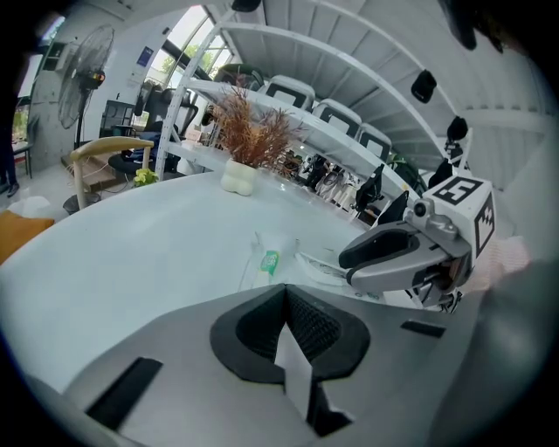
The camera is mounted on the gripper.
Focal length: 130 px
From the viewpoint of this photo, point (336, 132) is 0.510 m away.
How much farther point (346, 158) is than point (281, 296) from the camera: 0.664 m.
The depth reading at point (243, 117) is 0.244 m.
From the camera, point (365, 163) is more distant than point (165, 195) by 0.433 m.
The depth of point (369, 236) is 0.156 m.
